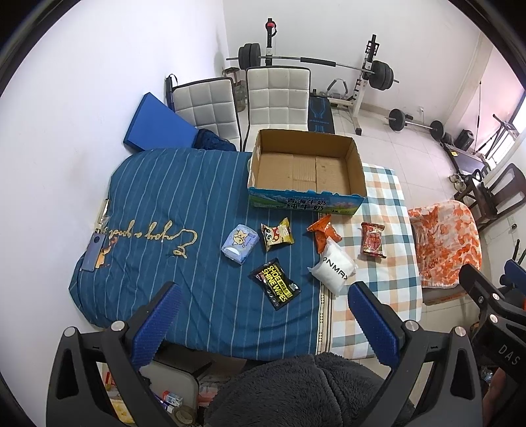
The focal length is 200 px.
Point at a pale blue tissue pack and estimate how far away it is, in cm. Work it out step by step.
Location: (239, 243)
Edges: (229, 258), (250, 227)
Apparent size = sqrt((250 - 229)^2 + (258 - 227)^2) = 37 px
Physical size: about 10.2 cm
Depth = focal length * physical size / apparent size = 200 * 10.2 / 37 = 55.1 cm
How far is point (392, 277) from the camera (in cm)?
49.8
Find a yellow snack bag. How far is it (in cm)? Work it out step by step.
Location: (277, 233)
Edges: (263, 237), (290, 230)
Apparent size = sqrt((290 - 263)^2 + (237 - 230)^2) = 28 px
Physical size: about 7.6 cm
Depth = focal length * physical size / apparent size = 200 * 7.6 / 28 = 54.3 cm
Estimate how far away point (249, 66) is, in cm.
139.8
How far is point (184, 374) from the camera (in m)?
0.611
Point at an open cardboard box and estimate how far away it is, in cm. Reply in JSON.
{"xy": [306, 204], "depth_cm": 56.2}
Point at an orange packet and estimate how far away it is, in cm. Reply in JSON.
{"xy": [323, 232], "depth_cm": 53.3}
